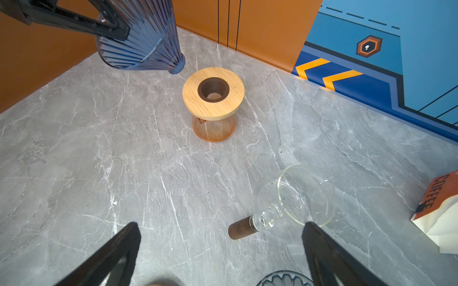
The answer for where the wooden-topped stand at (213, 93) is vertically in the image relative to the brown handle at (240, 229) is up.
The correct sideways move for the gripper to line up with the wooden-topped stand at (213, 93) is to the left.
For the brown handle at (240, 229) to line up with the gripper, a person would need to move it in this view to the left.
